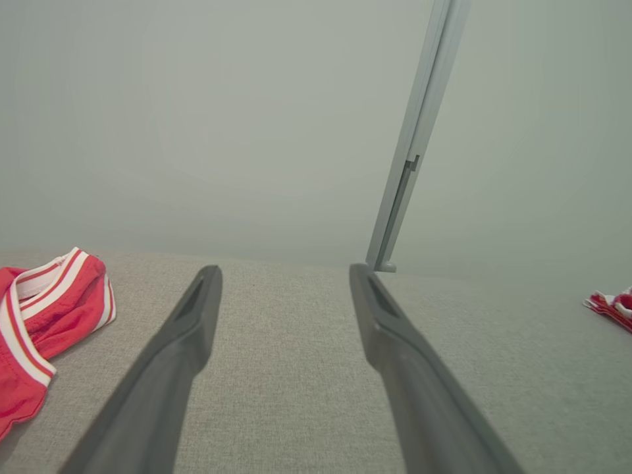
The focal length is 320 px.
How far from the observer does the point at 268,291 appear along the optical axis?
376 mm

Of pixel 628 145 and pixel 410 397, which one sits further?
pixel 628 145

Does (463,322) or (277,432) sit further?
(463,322)

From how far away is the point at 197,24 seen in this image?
21.30 inches

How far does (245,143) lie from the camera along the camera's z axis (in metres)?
0.644

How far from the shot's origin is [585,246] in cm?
88.3

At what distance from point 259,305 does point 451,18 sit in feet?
2.093

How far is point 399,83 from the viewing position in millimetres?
645

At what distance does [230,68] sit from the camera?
1.907ft

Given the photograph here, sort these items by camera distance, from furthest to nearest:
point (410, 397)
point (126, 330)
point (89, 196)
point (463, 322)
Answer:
point (89, 196) > point (463, 322) > point (126, 330) > point (410, 397)

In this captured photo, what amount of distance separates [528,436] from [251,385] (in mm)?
213

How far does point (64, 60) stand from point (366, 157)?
1.948 ft

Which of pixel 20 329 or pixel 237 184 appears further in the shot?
pixel 237 184

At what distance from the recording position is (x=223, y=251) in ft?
2.398

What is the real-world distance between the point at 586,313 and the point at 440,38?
20.92 inches

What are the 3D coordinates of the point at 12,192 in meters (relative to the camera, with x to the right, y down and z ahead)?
(-0.613, -0.089, 0.600)

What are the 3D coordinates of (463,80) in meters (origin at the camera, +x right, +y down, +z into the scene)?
(0.295, -0.314, 0.665)

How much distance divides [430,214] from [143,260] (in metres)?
0.626

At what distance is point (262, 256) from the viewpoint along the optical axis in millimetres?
755

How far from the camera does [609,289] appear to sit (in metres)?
0.963

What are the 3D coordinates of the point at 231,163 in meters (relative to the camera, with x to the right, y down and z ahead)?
(-0.173, -0.149, 0.656)

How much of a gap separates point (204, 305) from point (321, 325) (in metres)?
0.259

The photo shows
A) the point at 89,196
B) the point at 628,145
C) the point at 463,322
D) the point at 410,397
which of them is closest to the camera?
the point at 410,397
